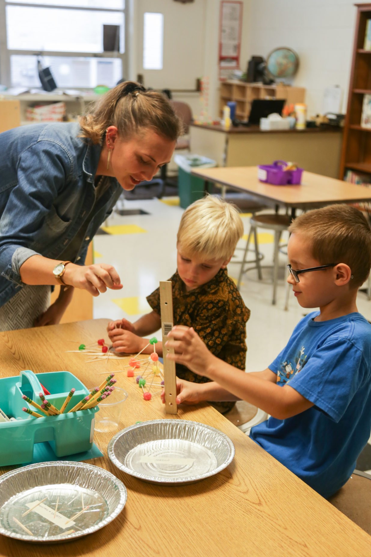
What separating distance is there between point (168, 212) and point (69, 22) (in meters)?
3.09

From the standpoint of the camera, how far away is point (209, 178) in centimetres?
440

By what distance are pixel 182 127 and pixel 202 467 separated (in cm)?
93

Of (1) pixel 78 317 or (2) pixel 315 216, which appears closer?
(2) pixel 315 216

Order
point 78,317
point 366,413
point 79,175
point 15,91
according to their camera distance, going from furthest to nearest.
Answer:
point 15,91 → point 78,317 → point 79,175 → point 366,413

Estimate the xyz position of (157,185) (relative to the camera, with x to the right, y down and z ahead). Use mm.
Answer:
(-376, -1225, 7852)

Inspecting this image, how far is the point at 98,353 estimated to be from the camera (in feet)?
5.02

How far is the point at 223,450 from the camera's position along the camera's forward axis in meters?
1.12

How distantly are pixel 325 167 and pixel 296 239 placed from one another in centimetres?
573

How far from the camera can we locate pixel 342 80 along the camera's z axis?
6786mm

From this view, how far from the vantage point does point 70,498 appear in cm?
98

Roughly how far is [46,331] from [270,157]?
5.05 m

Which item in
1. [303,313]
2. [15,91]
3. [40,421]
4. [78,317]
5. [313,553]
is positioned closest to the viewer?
[313,553]

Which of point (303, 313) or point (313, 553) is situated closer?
point (313, 553)

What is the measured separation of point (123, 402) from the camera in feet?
3.99

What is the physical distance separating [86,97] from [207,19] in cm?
221

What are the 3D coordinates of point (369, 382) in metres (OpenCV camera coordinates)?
(0.38, 0.22, 1.23)

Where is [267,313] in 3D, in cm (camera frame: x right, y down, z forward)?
(53, 23, 385)

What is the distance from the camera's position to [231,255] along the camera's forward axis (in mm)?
1620

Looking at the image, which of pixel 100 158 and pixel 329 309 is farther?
pixel 100 158

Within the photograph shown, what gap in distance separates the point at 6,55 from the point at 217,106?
2.93m

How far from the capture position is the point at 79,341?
159 cm

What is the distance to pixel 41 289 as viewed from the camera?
178 cm
